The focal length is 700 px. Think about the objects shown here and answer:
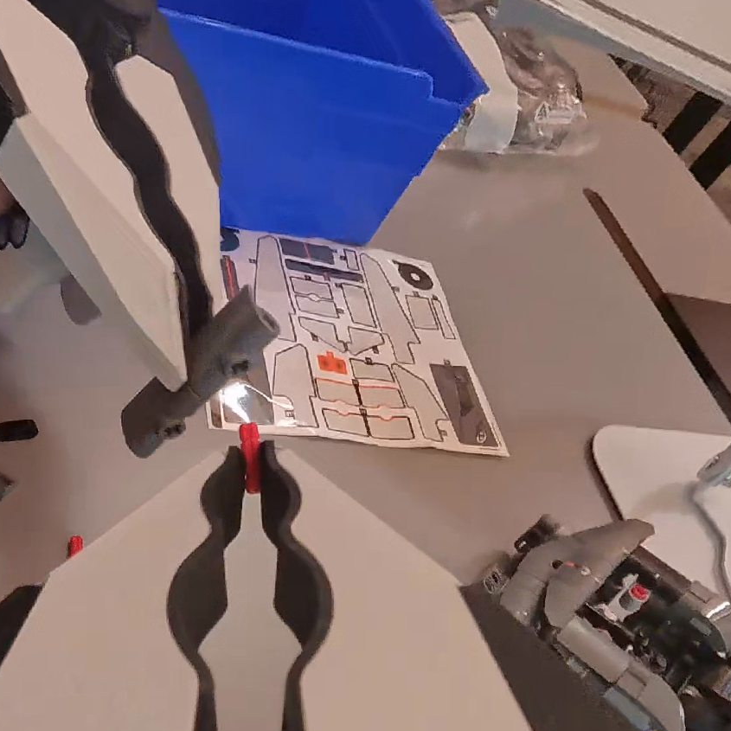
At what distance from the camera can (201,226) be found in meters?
0.185

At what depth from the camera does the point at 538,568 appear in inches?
11.18

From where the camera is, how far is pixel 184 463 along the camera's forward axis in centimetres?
28.1

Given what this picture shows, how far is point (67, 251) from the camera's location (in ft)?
0.518

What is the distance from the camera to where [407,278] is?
44.5 cm

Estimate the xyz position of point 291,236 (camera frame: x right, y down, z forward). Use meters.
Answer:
(-0.048, -0.069, 0.423)

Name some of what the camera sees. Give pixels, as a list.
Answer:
- small red pin (250, 454)

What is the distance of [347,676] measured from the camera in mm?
76

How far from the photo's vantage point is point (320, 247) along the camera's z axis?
0.426 metres

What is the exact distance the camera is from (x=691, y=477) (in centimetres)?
42.8
